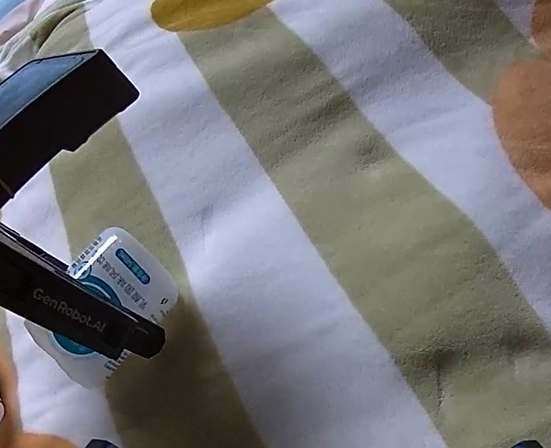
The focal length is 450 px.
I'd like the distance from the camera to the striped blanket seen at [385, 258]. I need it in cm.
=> That's 22.1 cm.
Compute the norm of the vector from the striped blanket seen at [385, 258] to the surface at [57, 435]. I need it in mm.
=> It comes to 213 mm.
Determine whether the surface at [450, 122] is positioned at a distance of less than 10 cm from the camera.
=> No
